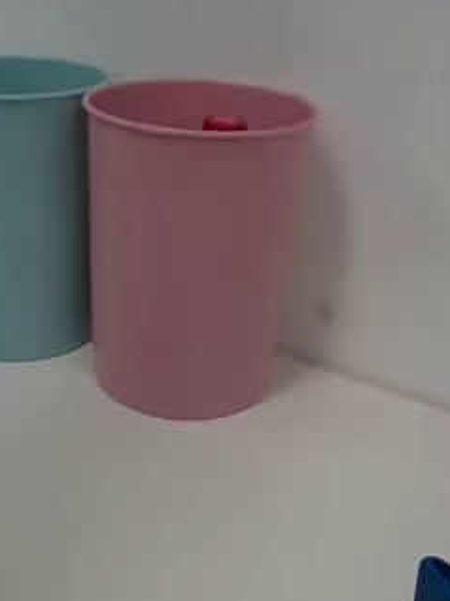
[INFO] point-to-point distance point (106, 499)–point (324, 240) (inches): 11
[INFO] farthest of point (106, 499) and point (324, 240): point (324, 240)
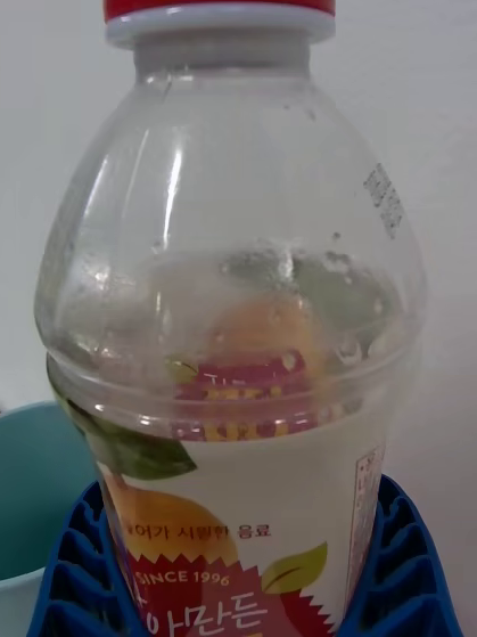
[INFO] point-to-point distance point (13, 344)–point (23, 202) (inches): 9
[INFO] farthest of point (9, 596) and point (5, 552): point (5, 552)
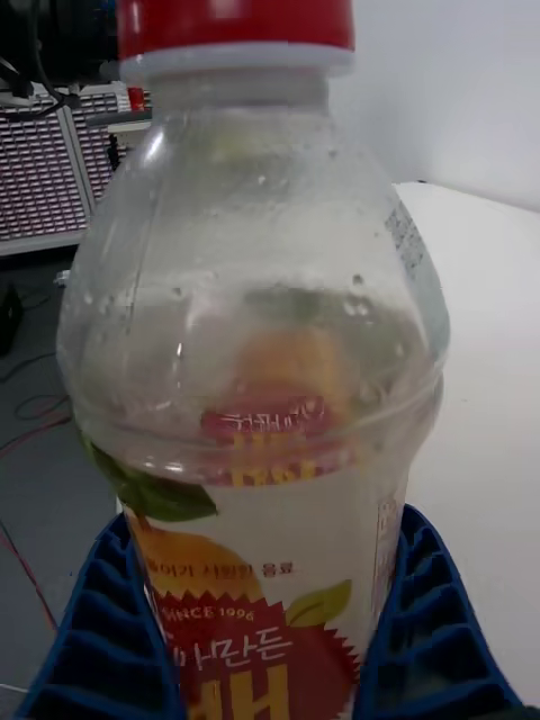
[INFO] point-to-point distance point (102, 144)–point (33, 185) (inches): 19
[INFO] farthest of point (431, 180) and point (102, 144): point (102, 144)
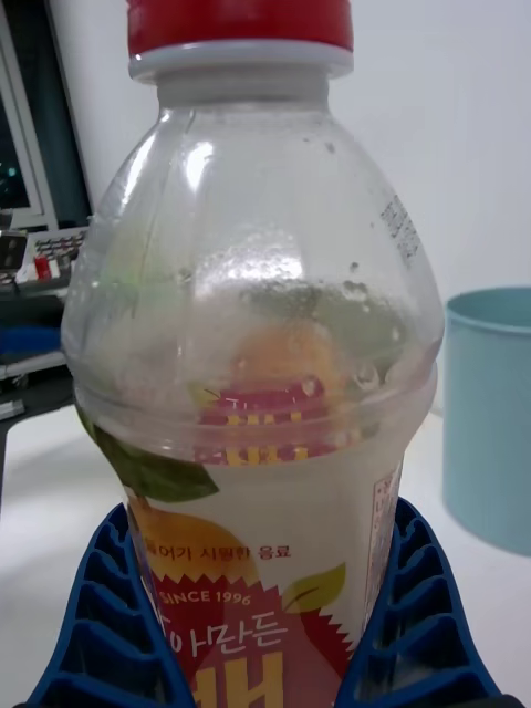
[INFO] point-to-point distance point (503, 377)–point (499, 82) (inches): 13
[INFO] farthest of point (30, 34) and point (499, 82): point (30, 34)
